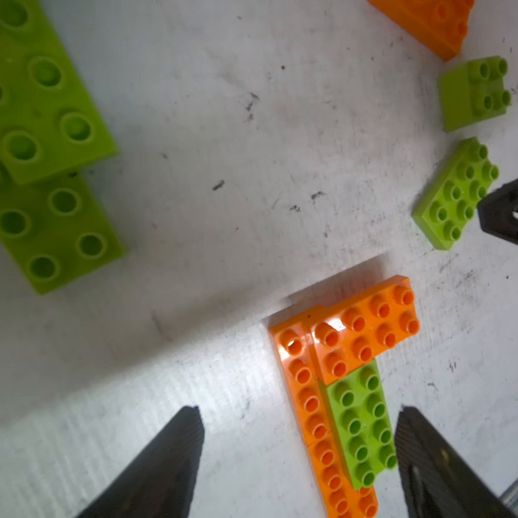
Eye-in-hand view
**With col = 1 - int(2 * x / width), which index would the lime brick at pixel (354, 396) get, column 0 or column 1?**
column 0

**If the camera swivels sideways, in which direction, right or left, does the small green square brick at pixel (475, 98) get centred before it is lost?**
right

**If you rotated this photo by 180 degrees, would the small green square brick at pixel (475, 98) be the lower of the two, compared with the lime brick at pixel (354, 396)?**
yes

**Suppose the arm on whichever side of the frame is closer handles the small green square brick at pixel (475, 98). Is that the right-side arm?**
yes

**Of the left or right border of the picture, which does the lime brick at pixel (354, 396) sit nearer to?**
right

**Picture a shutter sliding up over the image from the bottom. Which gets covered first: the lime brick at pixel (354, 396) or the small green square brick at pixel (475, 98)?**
the lime brick

